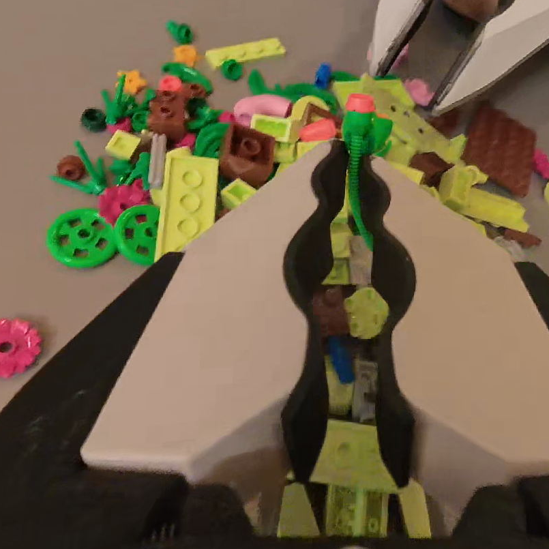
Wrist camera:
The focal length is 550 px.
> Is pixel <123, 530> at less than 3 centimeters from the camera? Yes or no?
no
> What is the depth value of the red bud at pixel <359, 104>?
13.3 centimeters
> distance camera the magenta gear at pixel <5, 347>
15.7 centimeters
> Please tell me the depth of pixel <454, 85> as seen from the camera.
14.7 centimeters
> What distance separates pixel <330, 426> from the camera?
15.8 centimeters
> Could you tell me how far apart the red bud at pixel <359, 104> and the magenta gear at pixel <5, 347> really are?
11.0 centimeters
